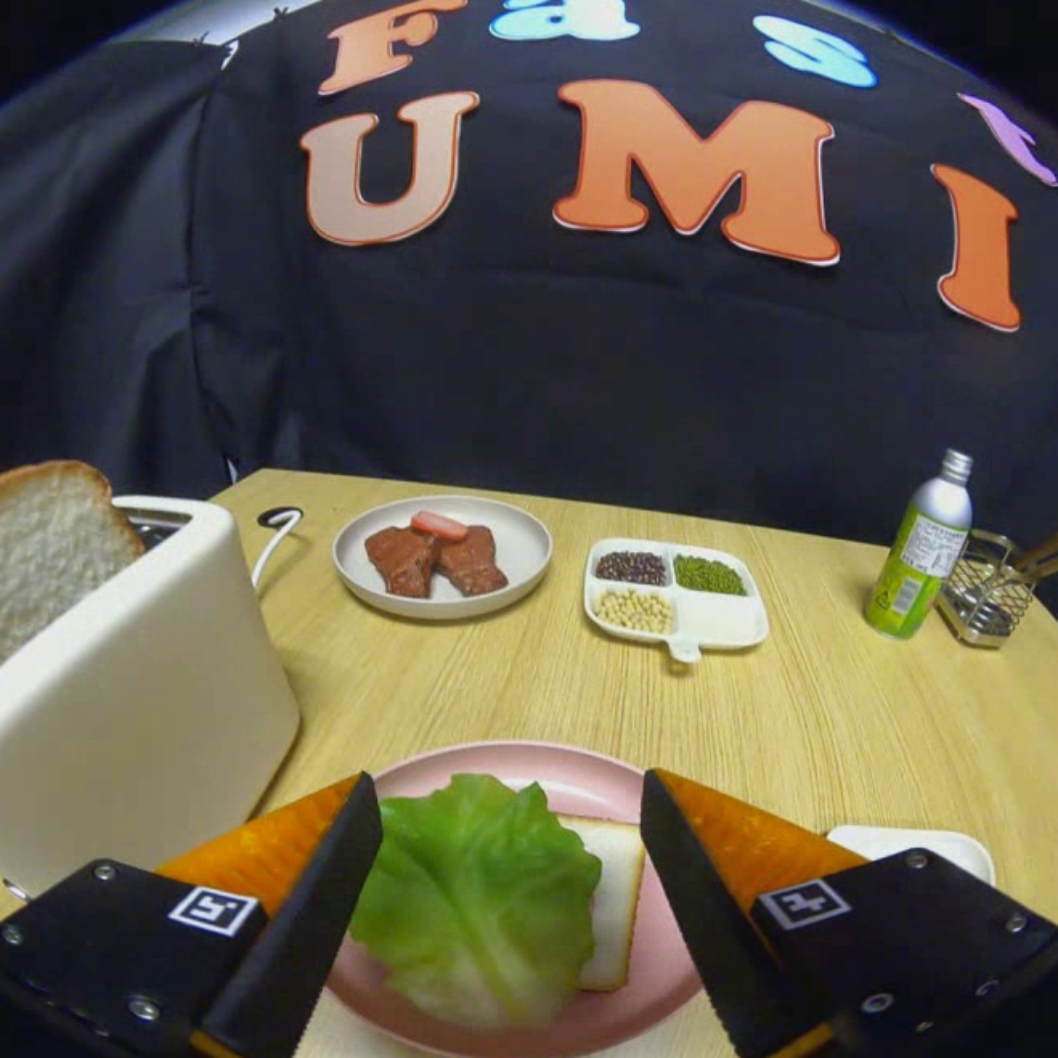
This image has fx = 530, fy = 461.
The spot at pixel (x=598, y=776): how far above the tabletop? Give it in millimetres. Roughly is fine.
Its height is 26 millimeters.
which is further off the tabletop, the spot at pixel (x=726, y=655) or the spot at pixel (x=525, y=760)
It's the spot at pixel (x=525, y=760).
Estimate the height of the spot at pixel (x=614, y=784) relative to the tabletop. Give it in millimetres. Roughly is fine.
Its height is 24 millimeters.
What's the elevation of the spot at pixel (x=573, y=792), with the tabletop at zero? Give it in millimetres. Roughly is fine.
It's 15 millimeters up.
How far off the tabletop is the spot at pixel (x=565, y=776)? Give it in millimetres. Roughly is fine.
Its height is 22 millimeters.
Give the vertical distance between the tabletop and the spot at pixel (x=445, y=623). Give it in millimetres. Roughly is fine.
Its height is 0 millimeters.
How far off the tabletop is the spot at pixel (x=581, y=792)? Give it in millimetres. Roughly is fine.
It's 15 millimeters up.
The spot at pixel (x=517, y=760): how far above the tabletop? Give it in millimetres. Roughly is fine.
Its height is 29 millimeters.
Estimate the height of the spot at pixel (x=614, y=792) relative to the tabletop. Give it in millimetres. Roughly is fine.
It's 20 millimeters up.
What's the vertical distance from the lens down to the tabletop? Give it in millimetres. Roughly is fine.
The camera is at 269 millimeters.
